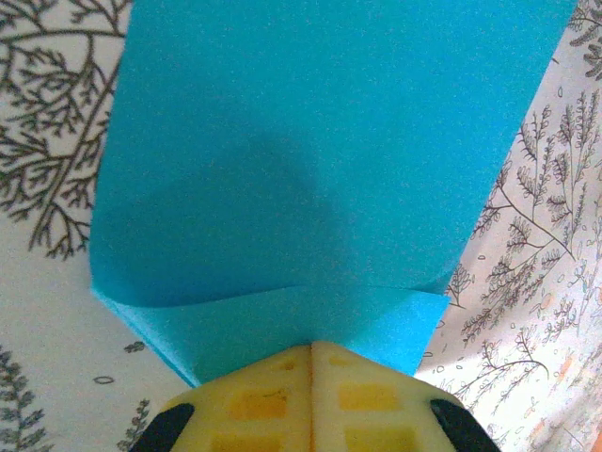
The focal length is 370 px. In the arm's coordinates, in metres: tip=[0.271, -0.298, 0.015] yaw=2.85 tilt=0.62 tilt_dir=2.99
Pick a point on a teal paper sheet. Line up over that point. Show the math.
Teal paper sheet: pixel (312, 148)
Spot straight below the gripper: (310, 360)
Gap right in the image ≈ 0.001 m
Gap up in the image ≈ 0.053 m
Image right, in the arm's axes = (cos(yaw), sin(yaw)) = (cos(2.85), sin(2.85)) = (-0.958, 0.287)
Image up, in the arm's axes = (-sin(yaw), cos(yaw)) = (-0.287, -0.958)
Move = gap right × image right + gap up × image up = 0.001 × (-0.958, 0.287) + 0.053 × (-0.287, -0.958) = (-0.016, -0.050) m
Goal = tip + move = (0.271, -0.298) + (-0.016, -0.050) = (0.255, -0.348) m
Distance to move = √((-0.016)² + (-0.050)²) = 0.052 m
Lined up before the move (within 0.02 m)? 0.052 ≥ 0.02, so no
